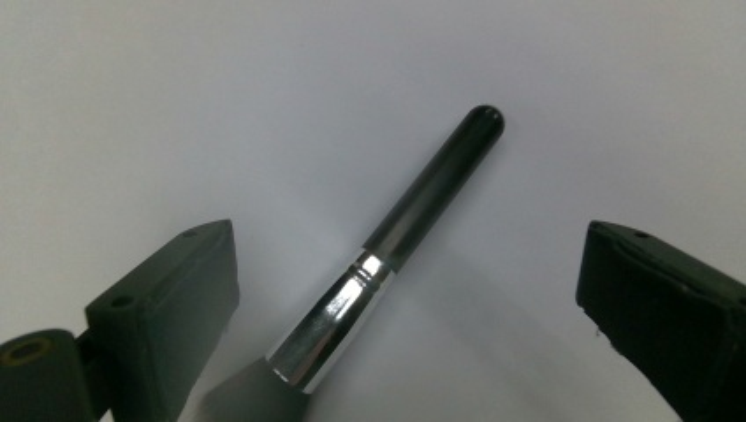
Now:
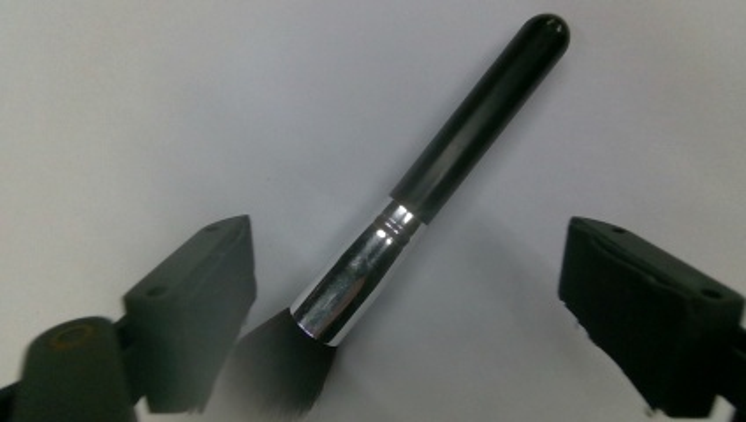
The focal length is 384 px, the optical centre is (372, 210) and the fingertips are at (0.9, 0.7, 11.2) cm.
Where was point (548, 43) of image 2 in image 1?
[487, 126]
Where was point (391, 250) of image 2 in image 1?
[363, 297]
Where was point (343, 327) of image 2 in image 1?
[316, 375]
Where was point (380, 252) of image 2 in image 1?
[353, 297]
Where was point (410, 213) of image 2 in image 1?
[380, 262]
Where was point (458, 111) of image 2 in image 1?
[419, 178]
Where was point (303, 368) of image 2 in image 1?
[278, 414]
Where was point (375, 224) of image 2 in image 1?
[349, 271]
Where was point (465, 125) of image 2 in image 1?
[425, 189]
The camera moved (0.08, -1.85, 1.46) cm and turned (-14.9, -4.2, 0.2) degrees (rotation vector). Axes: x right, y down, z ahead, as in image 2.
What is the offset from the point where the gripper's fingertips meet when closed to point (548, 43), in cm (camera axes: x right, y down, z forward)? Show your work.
In image 1: (487, 126)
Lens distortion: small
Corrected for the turn = (487, 126) rotated by (14.9, 4.2, -0.2) degrees = (531, 8)
Parallax in y = 8 - 43 = -35 px
Pixels from centre = 8 - 210 = -202 px
Depth = (focal length * move down - pixels from centre * move ahead) / parallax = (384 * (-1.85) - (-202) * 1.46) / (-35) = (-710.4 - (-294.92)) / (-35) = -415.48 / (-35) = 11.9 cm
Right of the camera = (x - centre x) * depth / focal length = (548 - 372) * 11.9 / 384 = 5.5 cm
Down from the camera = (y - centre y) * depth / focal length = (43 - 210) * 11.9 / 384 = -5.2 cm
From the fingertips = (right, down, depth) - fingertips = (5.5, -5.2, 11.9) - (0.9, 0.7, 11.2) = (4.6, -5.9, 0.7) cm
If I closed now, would that point be between the fingertips? no
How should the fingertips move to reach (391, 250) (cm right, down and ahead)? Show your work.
In image 1: (363, 297)
Lens distortion: small
Corrected for the turn = (363, 297) rotated by (14.9, 4.2, -0.2) degrees = (391, 196)
Parallax in y = 196 - 250 = -54 px
Pixels from centre = 196 - 210 = -14 px
Depth = (focal length * move down - pixels from centre * move ahead) / parallax = (384 * (-1.85) - (-14) * 1.46) / (-54) = (-710.4 - (-20.44)) / (-54) = -689.96 / (-54) = 12.8 cm
Right of the camera = (x - centre x) * depth / focal length = (391 - 372) * 12.8 / 384 = 0.6 cm
Down from the camera = (y - centre y) * depth / focal length = (250 - 210) * 12.8 / 384 = 1.3 cm
From the fingertips = (right, down, depth) - fingertips = (0.6, 1.3, 12.8) - (0.9, 0.7, 11.2) = (-0.3, 0.6, 1.6) cm
If I closed now, would that point be between the fingertips? maybe
